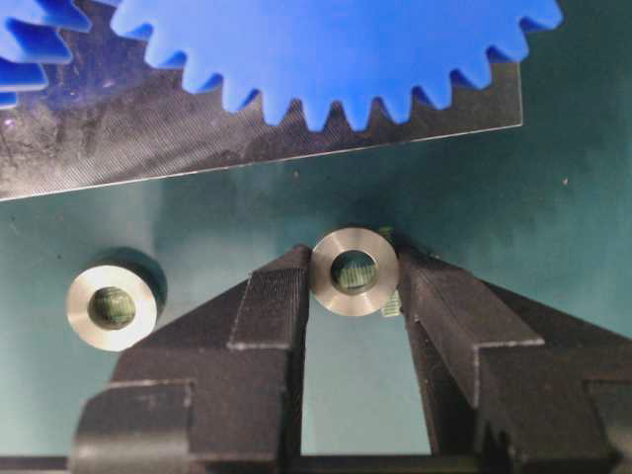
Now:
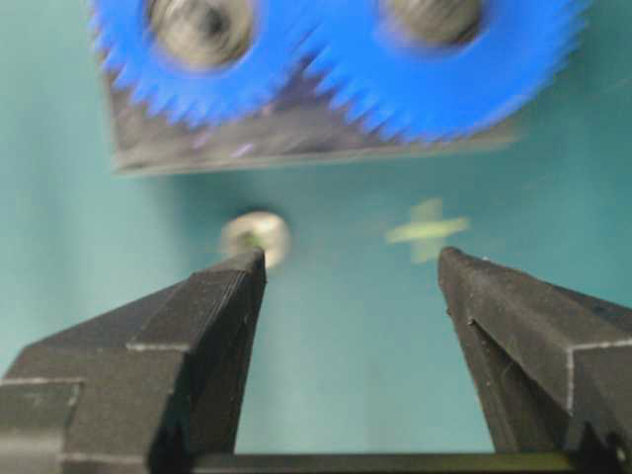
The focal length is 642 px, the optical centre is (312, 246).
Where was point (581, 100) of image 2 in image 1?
[614, 51]
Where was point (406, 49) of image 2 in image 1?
out of view
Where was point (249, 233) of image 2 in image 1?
[101, 293]
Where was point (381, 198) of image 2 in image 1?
[303, 228]
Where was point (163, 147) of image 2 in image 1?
out of view
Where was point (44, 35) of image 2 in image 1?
out of view
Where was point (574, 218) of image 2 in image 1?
[610, 241]
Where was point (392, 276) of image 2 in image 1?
[330, 343]
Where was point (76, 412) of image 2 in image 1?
on the gripper
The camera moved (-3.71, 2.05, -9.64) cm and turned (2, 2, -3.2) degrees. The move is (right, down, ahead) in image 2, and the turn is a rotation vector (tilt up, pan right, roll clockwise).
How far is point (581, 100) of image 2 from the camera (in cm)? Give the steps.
In image 1: (614, 51)
Lens distortion: small
Without the rotation = (614, 51) rotated by (-2, -2, 3.2) degrees = (594, 94)
Shift in x = 594 - 581 = 13 px
Pixels from centre = 594 - 312 = 282 px
Depth = (focal length * move right - pixels from centre * move ahead) / shift = (642 * (-3.71) - 282 * (-9.64)) / 13 = (-2381.82 - (-2718.48)) / 13 = 336.66 / 13 = 25.9 cm
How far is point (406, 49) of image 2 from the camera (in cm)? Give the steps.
In image 1: out of view, so can't triangulate
Depth by eye ≈ 19.2 cm
